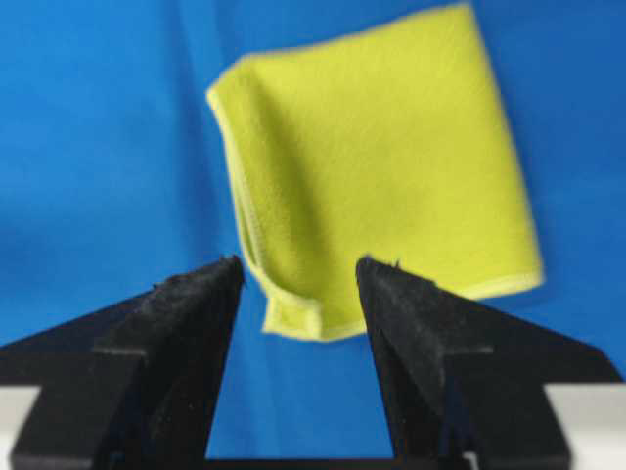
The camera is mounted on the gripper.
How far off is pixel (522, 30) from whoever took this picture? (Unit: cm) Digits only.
34.2
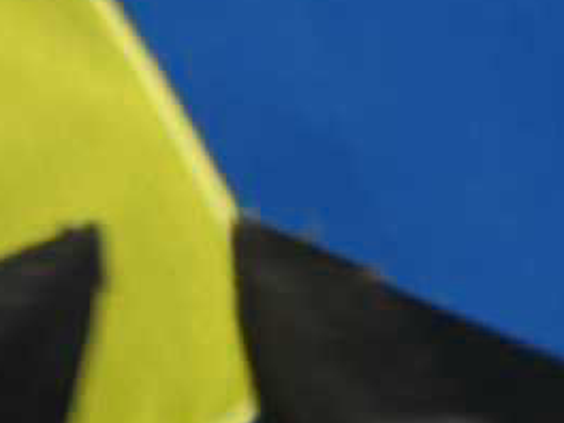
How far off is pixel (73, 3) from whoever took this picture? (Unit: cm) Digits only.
36.5
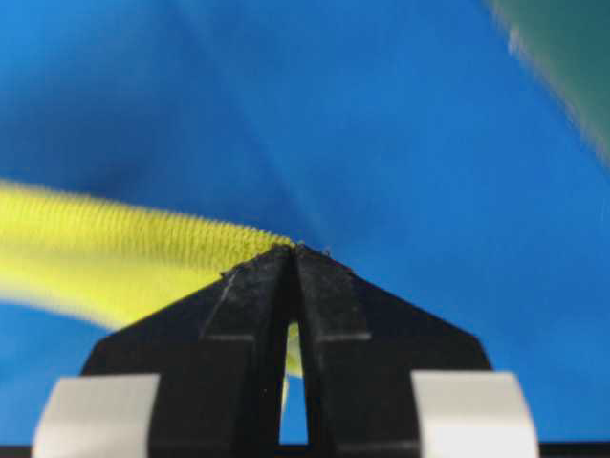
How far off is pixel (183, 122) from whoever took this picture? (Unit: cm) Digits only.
36.7
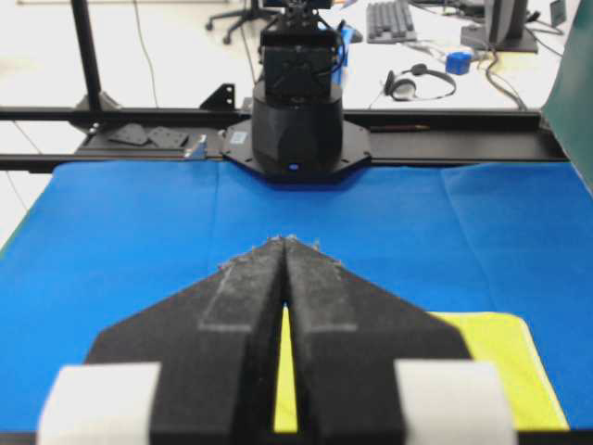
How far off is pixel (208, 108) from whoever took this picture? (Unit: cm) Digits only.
97.7
